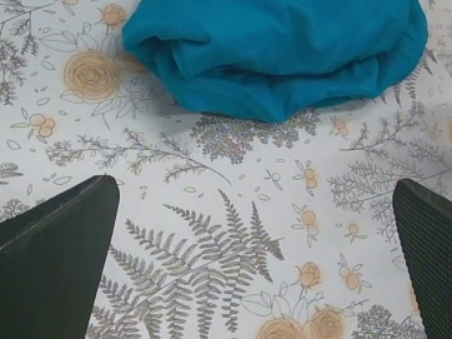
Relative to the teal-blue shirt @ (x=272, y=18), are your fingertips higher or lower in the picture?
The fingertips are lower in the picture.
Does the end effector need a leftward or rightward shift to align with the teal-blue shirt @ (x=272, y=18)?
In this image, the teal-blue shirt @ (x=272, y=18) sits on the gripper's right.
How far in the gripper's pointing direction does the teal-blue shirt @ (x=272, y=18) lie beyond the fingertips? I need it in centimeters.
Moving straight along its axis, the tool tip reaches the level of the teal-blue shirt @ (x=272, y=18) after 22 cm.
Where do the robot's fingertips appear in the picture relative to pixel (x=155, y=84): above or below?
The robot's fingertips appear below pixel (x=155, y=84) in the picture.
